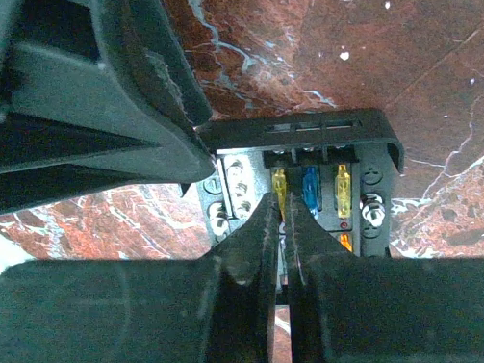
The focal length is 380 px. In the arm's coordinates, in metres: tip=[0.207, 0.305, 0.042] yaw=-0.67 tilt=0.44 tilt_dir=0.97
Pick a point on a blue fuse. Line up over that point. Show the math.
Blue fuse: pixel (309, 182)
Spot straight below the gripper: (275, 161)
Error right in the picture ≈ 0.015 m
Error up in the picture ≈ 0.005 m, ignoring height (the point only appears below the landing spot because of the viewpoint)
Picture right, in the arm's axes = (cos(yaw), sin(yaw)) = (cos(-0.67), sin(-0.67)) = (0.784, -0.621)
Picture up, in the arm's axes = (-sin(yaw), cos(yaw)) = (0.621, 0.784)
Move = error right × picture right + error up × picture up = 0.015 × (0.784, -0.621) + 0.005 × (0.621, 0.784) = (0.015, -0.005) m
Target = tip + move = (0.207, 0.305) + (0.015, -0.005) = (0.222, 0.300) m
Distance to move = √(0.015² + (-0.005)²) = 0.016 m
Lined up already (within 0.02 m)? 0.016 < 0.02, so yes
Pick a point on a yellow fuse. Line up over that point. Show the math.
Yellow fuse: pixel (343, 178)
Spot straight below the gripper: (275, 161)
Error right in the picture ≈ 0.028 m
Error up in the picture ≈ 0.008 m, ignoring height (the point only appears below the landing spot because of the viewpoint)
Picture right, in the arm's axes = (cos(yaw), sin(yaw)) = (cos(-0.67), sin(-0.67)) = (0.784, -0.621)
Picture up, in the arm's axes = (-sin(yaw), cos(yaw)) = (0.621, 0.784)
Move = error right × picture right + error up × picture up = 0.028 × (0.784, -0.621) + 0.008 × (0.621, 0.784) = (0.027, -0.011) m
Target = tip + move = (0.207, 0.305) + (0.027, -0.011) = (0.234, 0.294) m
Distance to move = √(0.027² + (-0.011)²) = 0.029 m
Lined up already (within 0.02 m)? 0.029 ≥ 0.02, so no
